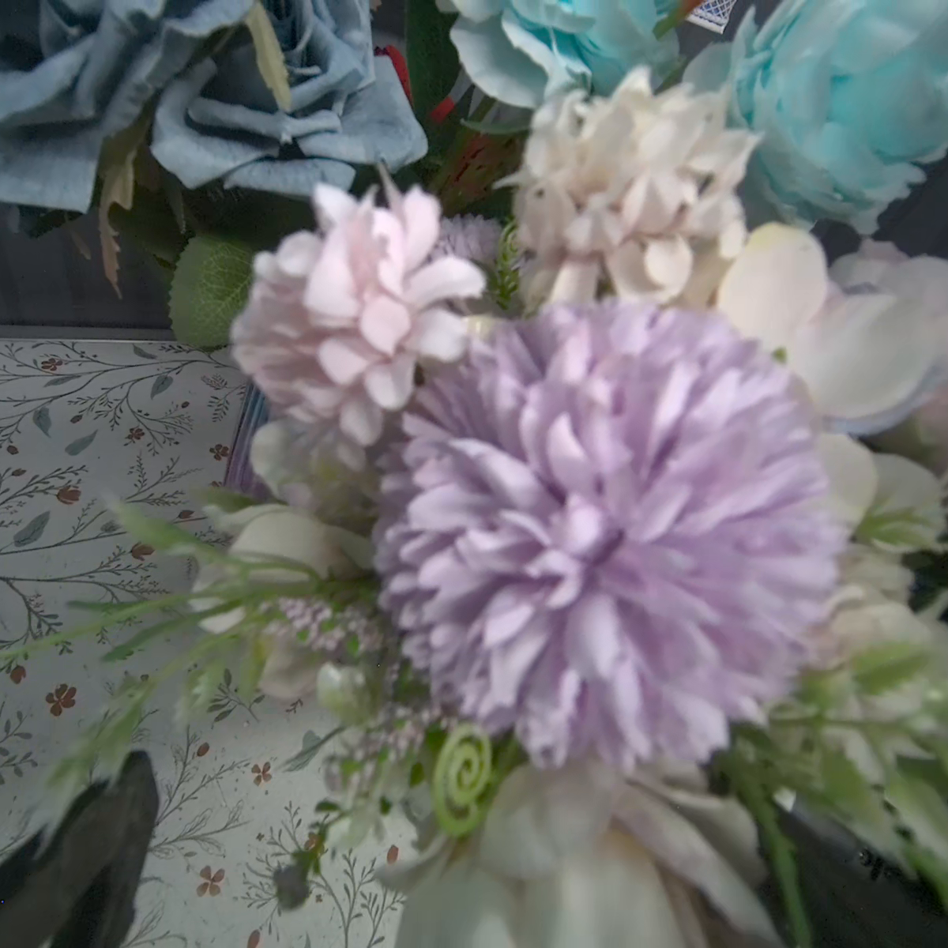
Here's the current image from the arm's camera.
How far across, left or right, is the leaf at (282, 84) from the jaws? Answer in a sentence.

The off-center distance of the leaf at (282, 84) from the gripper centerline is 2.9 cm to the left.

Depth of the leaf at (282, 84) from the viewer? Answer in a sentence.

The camera is separated from the leaf at (282, 84) by 11.9 cm.

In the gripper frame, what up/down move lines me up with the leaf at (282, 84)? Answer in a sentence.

The up/down offset of the leaf at (282, 84) from the tool axis, in the gripper's frame, is 10.7 cm up.

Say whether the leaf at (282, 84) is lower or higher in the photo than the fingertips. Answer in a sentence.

In the photo, the leaf at (282, 84) appears higher than the fingertips.

